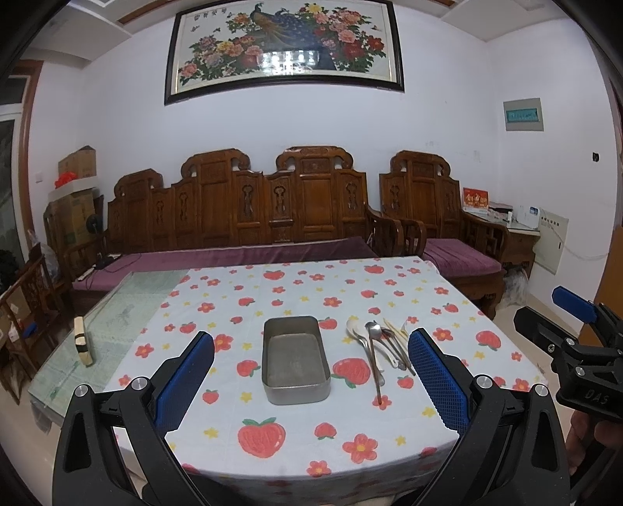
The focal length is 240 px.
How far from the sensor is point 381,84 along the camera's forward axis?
132.9 centimetres

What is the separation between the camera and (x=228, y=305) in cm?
69.2

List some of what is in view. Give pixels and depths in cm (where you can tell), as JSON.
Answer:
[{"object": "carved wooden sofa", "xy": [249, 218], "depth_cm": 155.6}, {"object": "empty grey metal tin", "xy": [295, 358], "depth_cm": 49.2}, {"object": "small yellow block", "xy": [82, 341]}, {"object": "strawberry-print tablecloth", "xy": [273, 428], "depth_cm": 33.2}]

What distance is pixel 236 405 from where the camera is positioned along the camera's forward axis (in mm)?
374

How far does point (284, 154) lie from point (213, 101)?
2.263ft

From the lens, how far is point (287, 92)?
1345mm

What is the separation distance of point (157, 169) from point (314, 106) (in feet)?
4.132

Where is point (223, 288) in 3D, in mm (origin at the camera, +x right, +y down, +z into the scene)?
(-305, 83, 792)

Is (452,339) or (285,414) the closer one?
(285,414)

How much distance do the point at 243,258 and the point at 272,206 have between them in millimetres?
432

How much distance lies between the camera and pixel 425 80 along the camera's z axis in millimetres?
1310

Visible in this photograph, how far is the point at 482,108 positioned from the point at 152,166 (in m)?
2.820

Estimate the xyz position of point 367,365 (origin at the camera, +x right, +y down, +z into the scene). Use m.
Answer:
(0.119, 0.213, 0.467)

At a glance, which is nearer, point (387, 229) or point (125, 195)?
point (387, 229)

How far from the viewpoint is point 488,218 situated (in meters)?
1.430

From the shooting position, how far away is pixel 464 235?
5.124 feet

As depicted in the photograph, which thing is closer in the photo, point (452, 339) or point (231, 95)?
point (452, 339)

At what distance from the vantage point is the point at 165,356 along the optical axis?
1.555 feet
